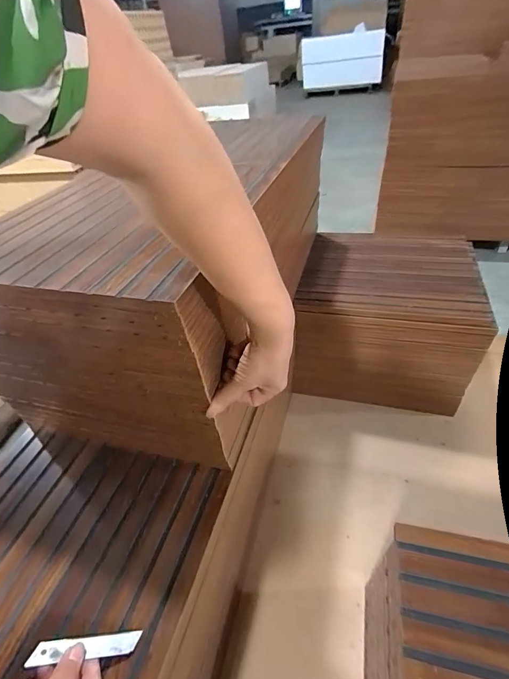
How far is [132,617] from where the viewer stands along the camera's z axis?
0.377 meters

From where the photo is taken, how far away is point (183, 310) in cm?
31.1

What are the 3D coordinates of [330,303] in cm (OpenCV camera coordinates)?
(16.5, -7.7, 77.3)

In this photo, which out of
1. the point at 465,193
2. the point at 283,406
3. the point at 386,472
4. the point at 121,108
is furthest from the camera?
the point at 465,193

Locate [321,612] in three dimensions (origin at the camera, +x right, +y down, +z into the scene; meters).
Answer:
(0.114, 0.467, 0.600)

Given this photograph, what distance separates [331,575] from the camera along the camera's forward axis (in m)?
0.637

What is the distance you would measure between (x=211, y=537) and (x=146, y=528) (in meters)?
0.090

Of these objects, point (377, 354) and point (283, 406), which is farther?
point (283, 406)

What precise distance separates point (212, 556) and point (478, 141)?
1638 millimetres

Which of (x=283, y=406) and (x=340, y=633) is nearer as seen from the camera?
(x=340, y=633)

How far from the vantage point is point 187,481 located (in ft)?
1.618

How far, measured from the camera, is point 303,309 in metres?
0.778

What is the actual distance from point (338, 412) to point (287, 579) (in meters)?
0.396

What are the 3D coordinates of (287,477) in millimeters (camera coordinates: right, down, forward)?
(73, 311, 792)

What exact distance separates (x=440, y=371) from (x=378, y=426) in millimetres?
194

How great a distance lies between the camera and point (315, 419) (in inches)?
35.48

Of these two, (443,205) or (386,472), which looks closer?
(386,472)

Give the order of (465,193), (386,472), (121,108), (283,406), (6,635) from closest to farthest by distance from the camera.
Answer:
1. (121,108)
2. (6,635)
3. (386,472)
4. (283,406)
5. (465,193)

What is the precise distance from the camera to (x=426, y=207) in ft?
4.980

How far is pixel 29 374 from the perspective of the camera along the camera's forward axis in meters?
0.472

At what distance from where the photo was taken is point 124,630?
0.366m

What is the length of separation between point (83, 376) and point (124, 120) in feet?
1.093

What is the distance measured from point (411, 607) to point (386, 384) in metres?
0.548
